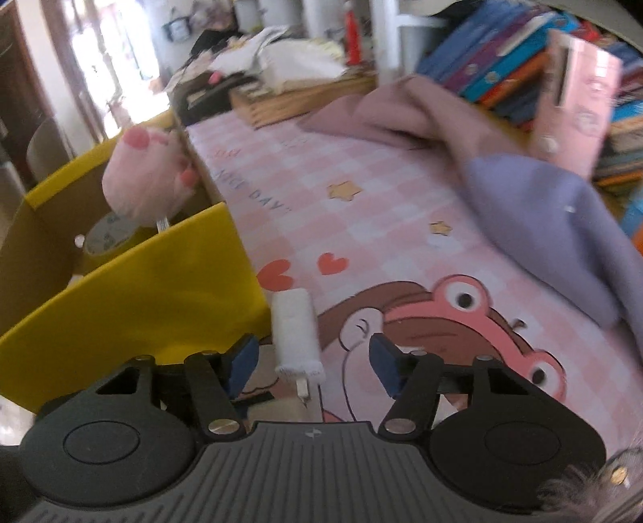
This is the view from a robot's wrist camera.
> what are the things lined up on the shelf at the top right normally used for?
reading
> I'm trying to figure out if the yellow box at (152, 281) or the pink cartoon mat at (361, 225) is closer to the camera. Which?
yellow box
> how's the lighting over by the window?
very bright, washed out
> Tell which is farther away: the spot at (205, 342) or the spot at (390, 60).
spot at (390, 60)
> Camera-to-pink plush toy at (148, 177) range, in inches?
7.7
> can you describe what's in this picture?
a gripper hovers over a table with a pink checked cartoon mat, a yellow box holding a pink plush toy, a purple cloth and a row of books behind.
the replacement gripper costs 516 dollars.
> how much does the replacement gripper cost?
516 dollars
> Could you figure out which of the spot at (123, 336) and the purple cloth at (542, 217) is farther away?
purple cloth at (542, 217)
